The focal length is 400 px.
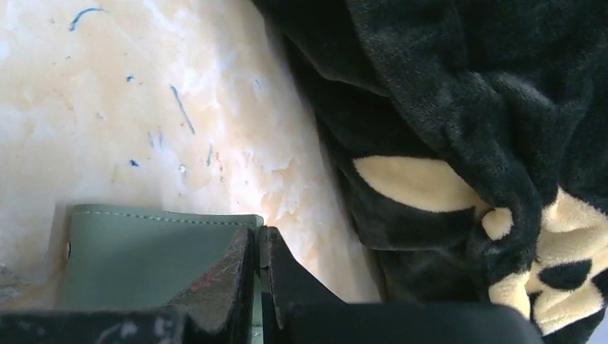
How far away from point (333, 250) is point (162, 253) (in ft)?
0.542

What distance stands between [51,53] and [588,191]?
0.263 metres

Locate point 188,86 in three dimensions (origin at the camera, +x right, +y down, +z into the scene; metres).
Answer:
(-0.055, -0.041, 0.188)

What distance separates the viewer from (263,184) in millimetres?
228

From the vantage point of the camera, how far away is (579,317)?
267mm

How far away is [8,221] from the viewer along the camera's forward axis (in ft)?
0.374

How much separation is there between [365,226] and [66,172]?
201mm

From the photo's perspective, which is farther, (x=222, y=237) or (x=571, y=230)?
(x=571, y=230)

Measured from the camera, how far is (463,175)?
196mm

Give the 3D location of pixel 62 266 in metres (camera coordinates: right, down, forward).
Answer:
(-0.081, 0.032, 0.126)

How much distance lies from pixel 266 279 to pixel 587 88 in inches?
7.13

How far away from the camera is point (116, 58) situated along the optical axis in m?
0.155

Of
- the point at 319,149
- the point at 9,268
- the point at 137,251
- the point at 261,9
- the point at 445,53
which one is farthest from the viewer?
the point at 319,149

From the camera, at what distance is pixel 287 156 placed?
0.835 feet

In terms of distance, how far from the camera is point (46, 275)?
0.121 m

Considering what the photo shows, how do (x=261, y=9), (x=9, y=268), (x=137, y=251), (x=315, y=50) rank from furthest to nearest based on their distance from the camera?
(x=261, y=9)
(x=315, y=50)
(x=137, y=251)
(x=9, y=268)

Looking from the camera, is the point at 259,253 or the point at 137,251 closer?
the point at 259,253

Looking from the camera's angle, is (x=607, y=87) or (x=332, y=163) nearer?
(x=607, y=87)

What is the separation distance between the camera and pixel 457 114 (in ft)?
0.602

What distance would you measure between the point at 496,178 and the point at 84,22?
18.6cm

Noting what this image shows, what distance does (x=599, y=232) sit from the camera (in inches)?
8.93

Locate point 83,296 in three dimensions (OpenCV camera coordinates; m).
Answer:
(-0.074, 0.042, 0.127)

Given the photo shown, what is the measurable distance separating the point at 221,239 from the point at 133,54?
86 mm
